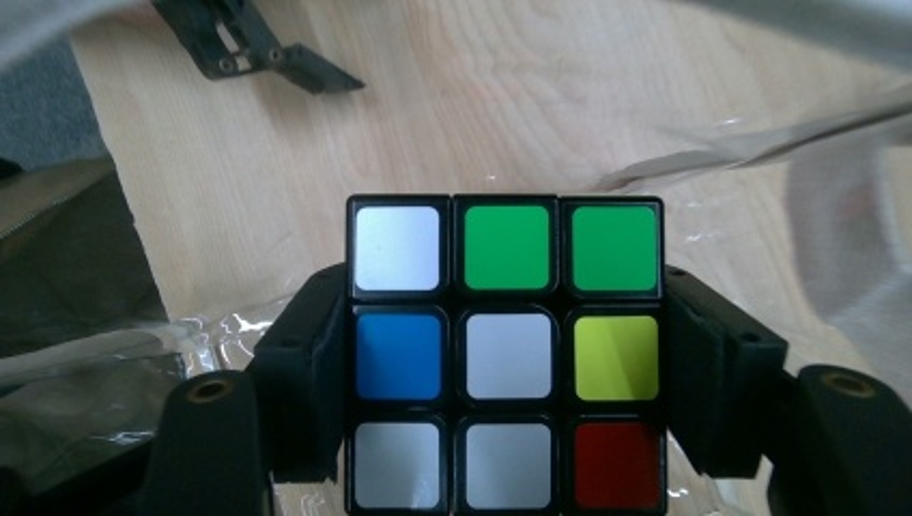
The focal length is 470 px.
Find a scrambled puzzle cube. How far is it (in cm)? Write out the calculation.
Location: (506, 351)
Edge pixels: (347, 354), (663, 354)
Apparent span = 663 - 347 = 316 px
True span ≈ 5.3 cm
Distance from the camera = focal length * true span / apparent span = 470 * 5.3 / 316 = 7.9 cm
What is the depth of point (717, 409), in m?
0.067
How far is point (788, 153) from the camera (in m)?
0.273
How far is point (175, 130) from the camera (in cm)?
25.8
